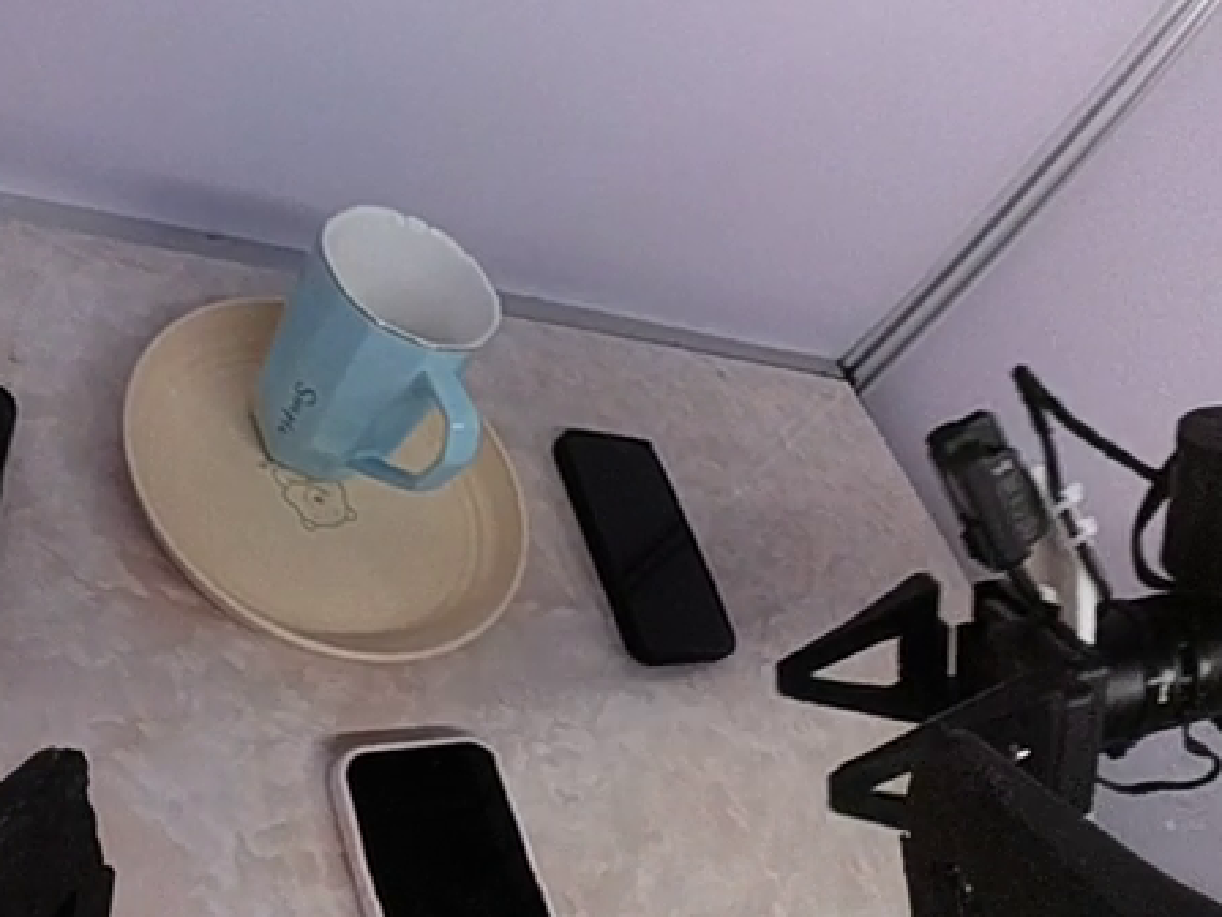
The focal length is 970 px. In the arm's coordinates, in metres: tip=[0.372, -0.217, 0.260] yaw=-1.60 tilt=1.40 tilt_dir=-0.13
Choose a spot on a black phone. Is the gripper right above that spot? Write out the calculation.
Black phone: at (454, 899)
Spot straight below the gripper: below the picture
Error right in the picture ≈ 0.119 m
Error up in the picture ≈ 0.079 m
Picture right, in the arm's axes = (cos(yaw), sin(yaw)) = (cos(-1.60), sin(-1.60)) = (-0.029, -1.000)
Picture up, in the arm's axes = (-sin(yaw), cos(yaw)) = (1.000, -0.029)
Move = error right × picture right + error up × picture up = 0.119 × (-0.029, -1.000) + 0.079 × (1.000, -0.029) = (0.076, -0.121) m
New position = tip + move = (0.372, -0.217) + (0.076, -0.121) = (0.448, -0.338) m
Distance to move = √(0.076² + (-0.121)²) = 0.143 m
Lined up (within 0.02 m)? 0.143 ≥ 0.02, so no
